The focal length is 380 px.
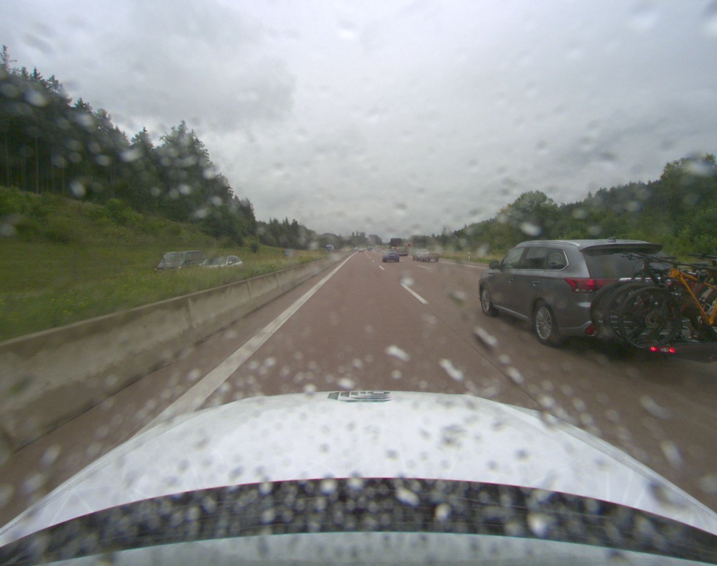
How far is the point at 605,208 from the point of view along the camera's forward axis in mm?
62476

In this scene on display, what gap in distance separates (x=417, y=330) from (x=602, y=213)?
67.4 m

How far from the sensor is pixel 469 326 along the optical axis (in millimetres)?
7637

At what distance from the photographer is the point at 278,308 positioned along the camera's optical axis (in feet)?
33.8

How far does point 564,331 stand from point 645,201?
66168mm

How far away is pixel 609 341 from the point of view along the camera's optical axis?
4603 mm

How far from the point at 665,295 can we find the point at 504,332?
3286 millimetres

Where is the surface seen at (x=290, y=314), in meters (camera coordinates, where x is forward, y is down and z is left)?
(9.18, 0.73, 1.62)

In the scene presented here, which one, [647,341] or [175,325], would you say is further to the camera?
[175,325]

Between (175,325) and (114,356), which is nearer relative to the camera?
(114,356)

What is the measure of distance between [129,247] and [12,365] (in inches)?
2215

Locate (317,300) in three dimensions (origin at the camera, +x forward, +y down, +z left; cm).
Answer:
(1167, 51, 127)

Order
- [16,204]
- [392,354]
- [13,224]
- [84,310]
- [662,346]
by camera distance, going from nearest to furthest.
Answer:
[662,346]
[84,310]
[392,354]
[13,224]
[16,204]

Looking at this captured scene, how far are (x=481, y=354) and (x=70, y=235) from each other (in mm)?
49770

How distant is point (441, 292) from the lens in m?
13.6

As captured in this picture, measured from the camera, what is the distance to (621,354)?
14.1 ft

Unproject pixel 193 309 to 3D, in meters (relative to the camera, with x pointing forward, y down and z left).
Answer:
(6.66, 0.45, 2.88)

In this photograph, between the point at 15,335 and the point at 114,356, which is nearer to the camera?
the point at 15,335

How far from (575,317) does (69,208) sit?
68515 mm

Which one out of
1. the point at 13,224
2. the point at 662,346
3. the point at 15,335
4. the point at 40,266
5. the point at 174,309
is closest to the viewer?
the point at 15,335

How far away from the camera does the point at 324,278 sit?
2044cm

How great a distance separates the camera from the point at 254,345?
20.7 feet

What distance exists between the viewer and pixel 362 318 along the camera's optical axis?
8688mm
